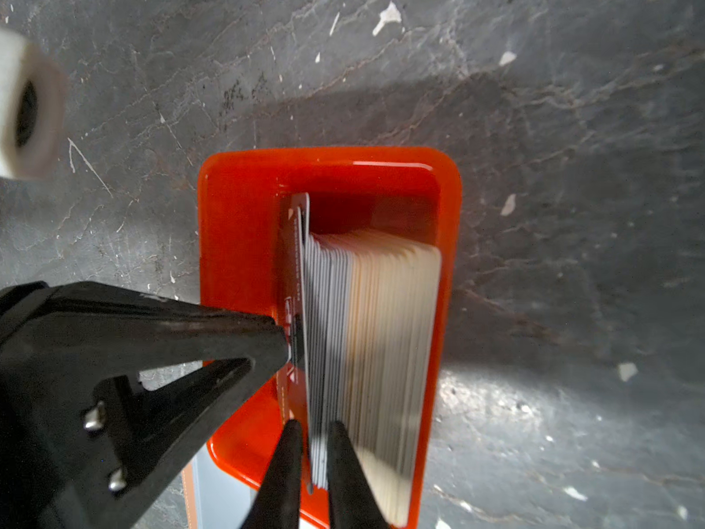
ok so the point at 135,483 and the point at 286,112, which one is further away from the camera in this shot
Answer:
The point at 286,112.
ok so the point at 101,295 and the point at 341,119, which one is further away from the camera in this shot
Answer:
The point at 341,119.
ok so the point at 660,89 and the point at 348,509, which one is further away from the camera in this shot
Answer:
The point at 660,89.
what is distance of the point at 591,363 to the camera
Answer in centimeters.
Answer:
11.1cm.
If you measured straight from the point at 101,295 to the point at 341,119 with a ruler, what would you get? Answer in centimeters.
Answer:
11.3cm.
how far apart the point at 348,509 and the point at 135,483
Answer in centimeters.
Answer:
7.3cm.
